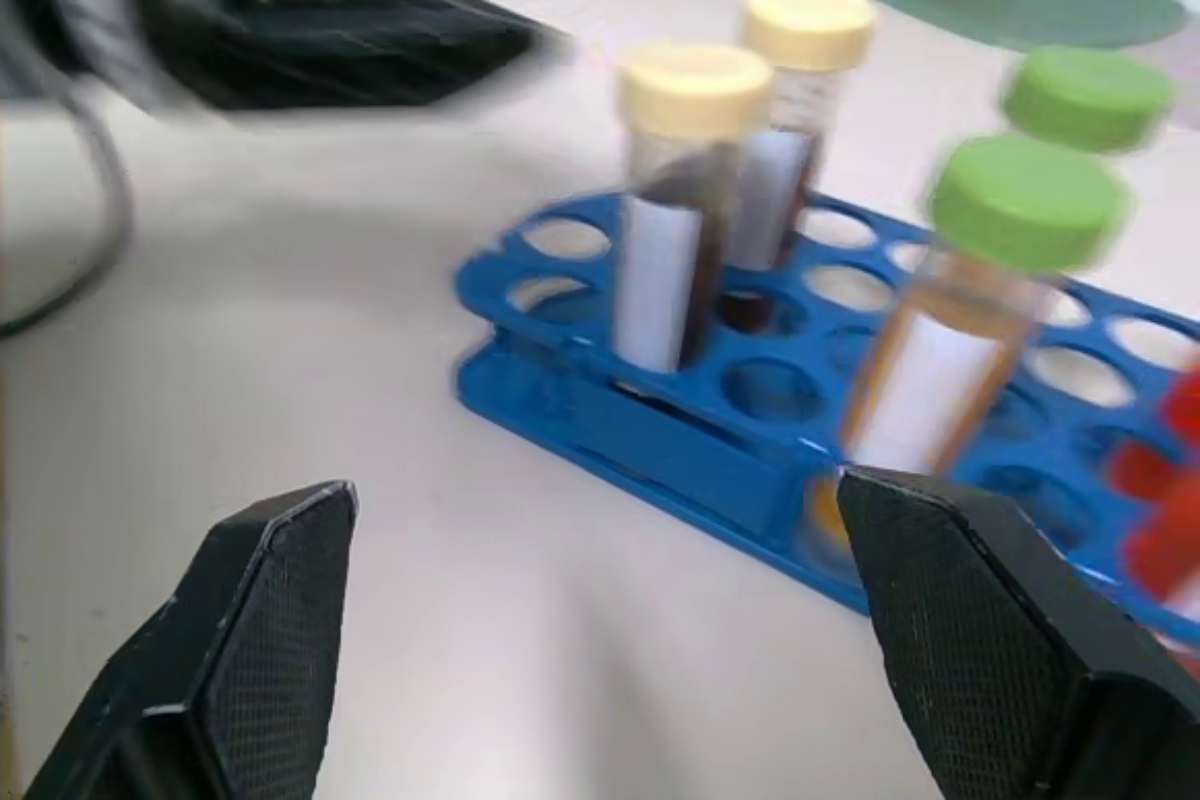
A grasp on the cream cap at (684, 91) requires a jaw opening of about 3.2 cm.
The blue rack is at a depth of 22.0 cm.
